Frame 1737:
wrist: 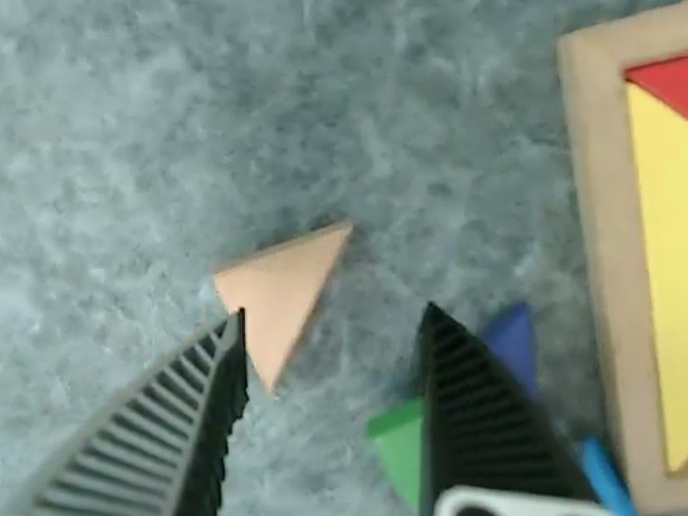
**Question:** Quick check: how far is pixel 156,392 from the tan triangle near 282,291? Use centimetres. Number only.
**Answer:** 5.1

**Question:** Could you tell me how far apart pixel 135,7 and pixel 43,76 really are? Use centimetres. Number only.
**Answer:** 2.7

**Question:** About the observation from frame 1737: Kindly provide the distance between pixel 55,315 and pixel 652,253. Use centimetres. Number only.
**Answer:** 14.5

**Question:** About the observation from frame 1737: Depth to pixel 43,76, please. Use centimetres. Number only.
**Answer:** 13.6

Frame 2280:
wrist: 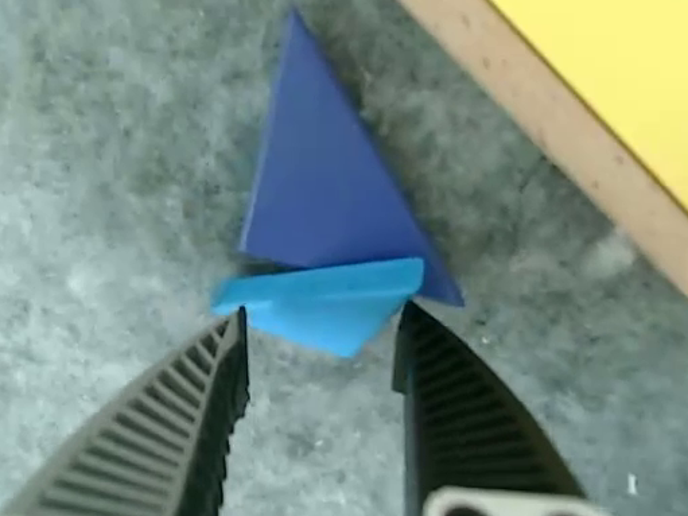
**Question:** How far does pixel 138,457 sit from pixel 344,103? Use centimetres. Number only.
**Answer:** 7.0

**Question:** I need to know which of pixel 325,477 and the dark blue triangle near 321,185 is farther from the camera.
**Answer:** pixel 325,477

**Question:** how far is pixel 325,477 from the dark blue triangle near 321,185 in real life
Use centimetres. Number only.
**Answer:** 7.6

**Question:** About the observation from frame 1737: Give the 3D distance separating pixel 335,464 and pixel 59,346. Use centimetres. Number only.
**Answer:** 7.9

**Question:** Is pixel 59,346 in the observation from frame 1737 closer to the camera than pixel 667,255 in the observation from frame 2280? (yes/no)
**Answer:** No.

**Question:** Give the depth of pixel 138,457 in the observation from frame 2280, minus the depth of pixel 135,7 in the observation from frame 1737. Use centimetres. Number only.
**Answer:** -4.8

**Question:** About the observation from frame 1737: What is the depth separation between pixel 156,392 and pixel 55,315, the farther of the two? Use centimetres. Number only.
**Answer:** 5.4

